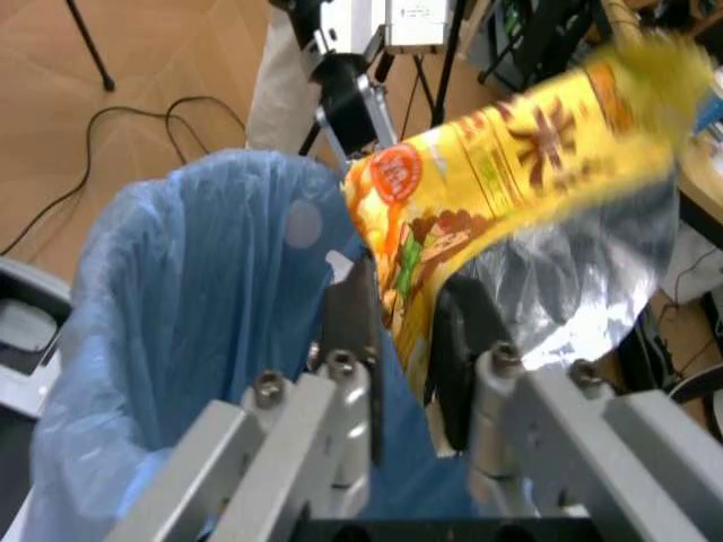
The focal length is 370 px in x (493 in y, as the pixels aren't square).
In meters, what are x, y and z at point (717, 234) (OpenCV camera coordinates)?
(0.965, -0.077, 0.969)

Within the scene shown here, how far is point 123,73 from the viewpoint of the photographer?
139.4 centimetres

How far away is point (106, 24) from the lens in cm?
142.6

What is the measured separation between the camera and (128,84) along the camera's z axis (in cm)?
138.3

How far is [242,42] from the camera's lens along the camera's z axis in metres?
1.652

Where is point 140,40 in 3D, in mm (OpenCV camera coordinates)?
(-893, -716, 1483)

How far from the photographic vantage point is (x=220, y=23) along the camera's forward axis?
163.7 centimetres

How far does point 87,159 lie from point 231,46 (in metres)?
0.732

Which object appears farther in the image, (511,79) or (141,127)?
(511,79)

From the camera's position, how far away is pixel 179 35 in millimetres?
1582

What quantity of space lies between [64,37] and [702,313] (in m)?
3.522

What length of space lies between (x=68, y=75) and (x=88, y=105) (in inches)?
4.86

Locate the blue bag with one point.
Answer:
(192,306)

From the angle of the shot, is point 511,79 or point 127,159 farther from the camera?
point 511,79

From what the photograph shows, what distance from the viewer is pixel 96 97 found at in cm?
130.4

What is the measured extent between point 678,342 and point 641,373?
2.487ft

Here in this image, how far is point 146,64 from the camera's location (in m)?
1.452
